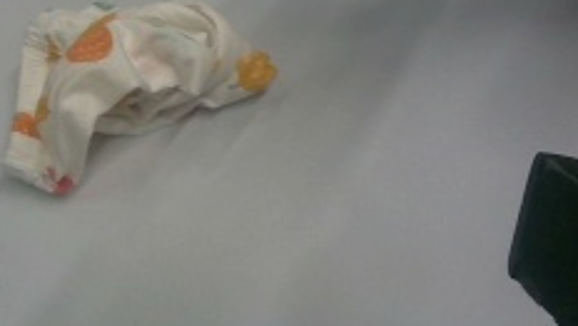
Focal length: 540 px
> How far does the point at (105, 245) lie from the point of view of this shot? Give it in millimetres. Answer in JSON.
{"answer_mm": 247}
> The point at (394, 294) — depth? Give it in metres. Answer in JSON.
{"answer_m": 0.250}
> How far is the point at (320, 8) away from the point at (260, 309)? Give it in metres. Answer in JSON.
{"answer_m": 0.225}
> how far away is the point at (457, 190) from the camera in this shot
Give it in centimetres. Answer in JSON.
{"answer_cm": 29.0}
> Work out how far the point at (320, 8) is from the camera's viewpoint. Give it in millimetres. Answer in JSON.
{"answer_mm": 380}
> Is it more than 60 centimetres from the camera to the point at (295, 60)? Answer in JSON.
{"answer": false}
